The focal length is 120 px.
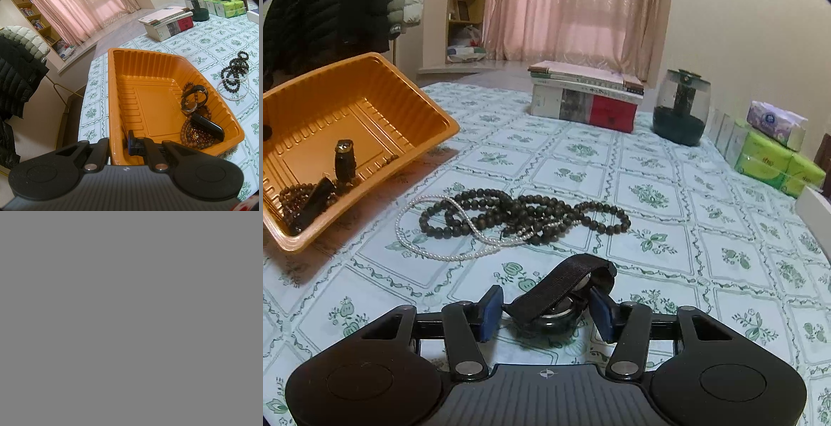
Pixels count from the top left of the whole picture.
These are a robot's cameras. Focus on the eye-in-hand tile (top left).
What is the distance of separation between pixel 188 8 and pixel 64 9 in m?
1.961

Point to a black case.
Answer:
(209, 126)

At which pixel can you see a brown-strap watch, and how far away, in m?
(193,99), 0.231 m

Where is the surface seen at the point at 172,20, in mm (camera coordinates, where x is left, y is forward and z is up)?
(-204, 416, 365)

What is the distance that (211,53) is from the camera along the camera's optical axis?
0.294m

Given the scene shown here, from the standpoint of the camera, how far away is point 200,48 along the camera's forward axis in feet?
1.089

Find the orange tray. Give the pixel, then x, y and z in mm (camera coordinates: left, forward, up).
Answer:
[111,91], at (19, 162, 15)

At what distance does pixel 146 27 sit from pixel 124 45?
0.180m

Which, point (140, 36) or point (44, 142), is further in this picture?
point (44, 142)

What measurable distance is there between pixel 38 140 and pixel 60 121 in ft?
1.470

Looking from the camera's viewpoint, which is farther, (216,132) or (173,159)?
(216,132)

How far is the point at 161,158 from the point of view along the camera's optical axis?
6.5cm

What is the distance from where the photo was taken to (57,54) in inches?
57.93

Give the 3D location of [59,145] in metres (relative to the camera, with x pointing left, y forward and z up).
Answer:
(0.788, 1.211, -0.504)

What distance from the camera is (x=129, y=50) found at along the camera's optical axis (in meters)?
0.265

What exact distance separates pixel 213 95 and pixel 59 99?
1.669m

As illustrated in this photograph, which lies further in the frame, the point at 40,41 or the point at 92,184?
the point at 40,41

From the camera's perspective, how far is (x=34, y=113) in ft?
3.376

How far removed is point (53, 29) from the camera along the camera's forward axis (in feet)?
5.156

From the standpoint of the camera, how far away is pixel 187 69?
265 mm
